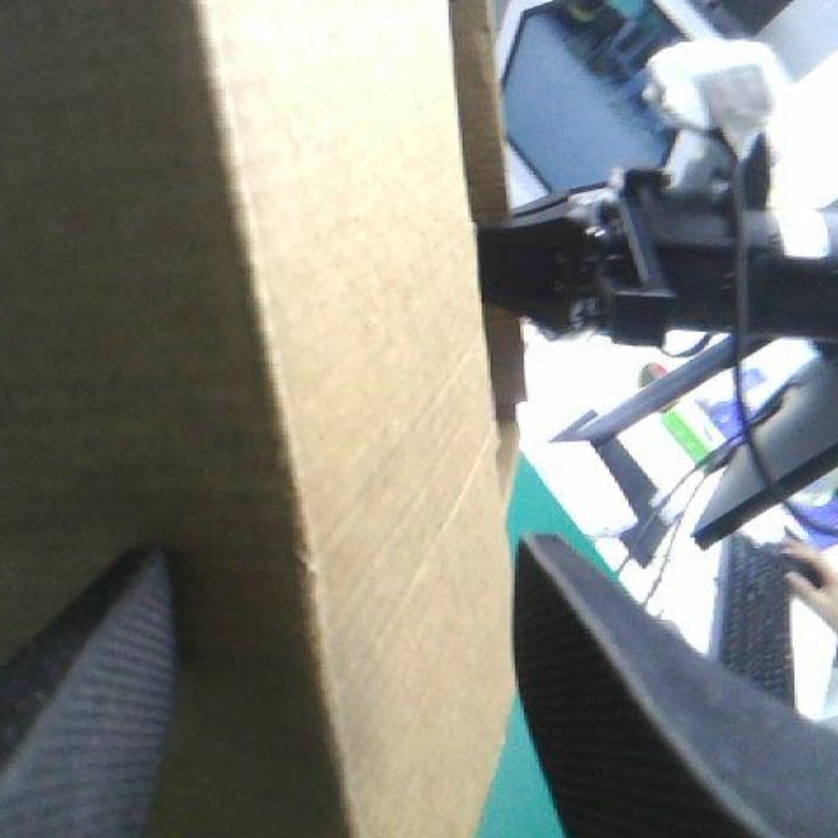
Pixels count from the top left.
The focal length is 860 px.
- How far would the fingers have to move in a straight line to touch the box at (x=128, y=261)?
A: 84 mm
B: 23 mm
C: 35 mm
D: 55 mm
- D
